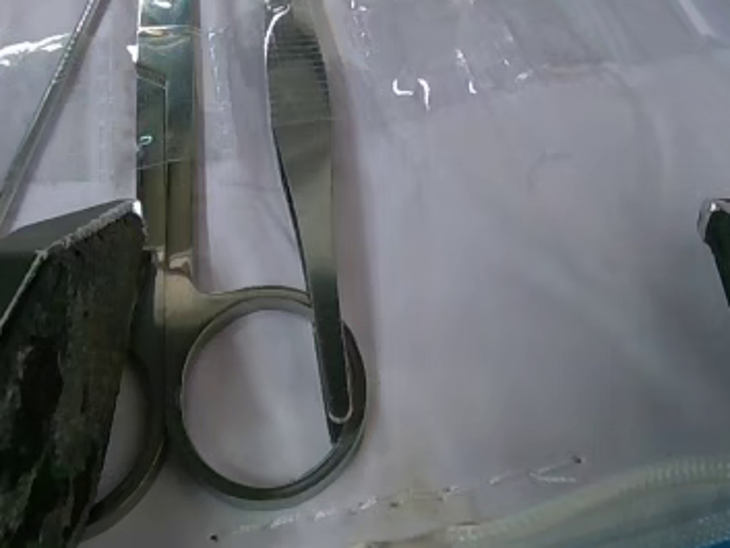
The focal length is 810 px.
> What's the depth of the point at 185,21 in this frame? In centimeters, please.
12.3
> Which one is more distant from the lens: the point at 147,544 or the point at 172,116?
point at 172,116
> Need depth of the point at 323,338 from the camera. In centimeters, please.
9.4
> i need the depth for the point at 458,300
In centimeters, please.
9.9
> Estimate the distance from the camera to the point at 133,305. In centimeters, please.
9.1
